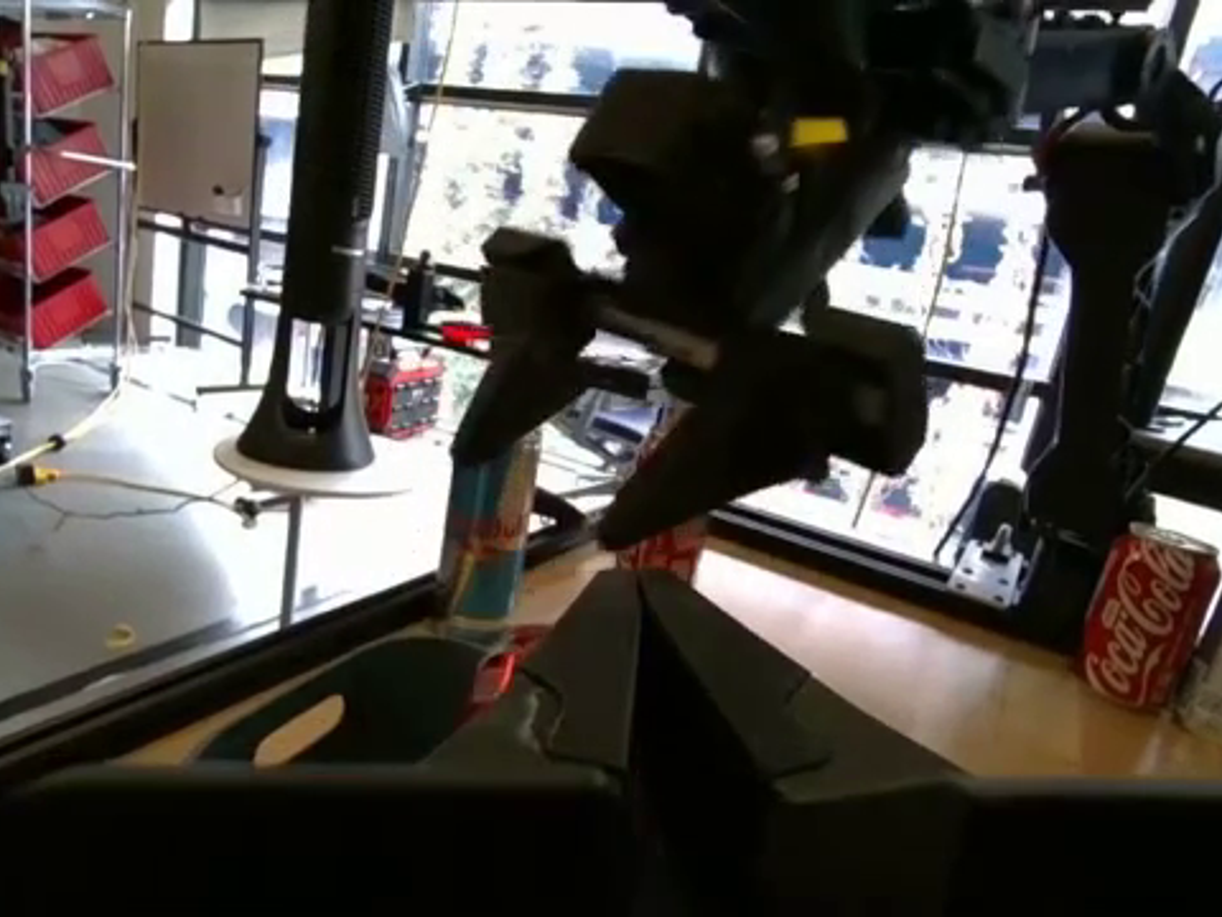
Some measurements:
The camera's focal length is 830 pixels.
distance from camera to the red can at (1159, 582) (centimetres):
55.8
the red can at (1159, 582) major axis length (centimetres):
12.1
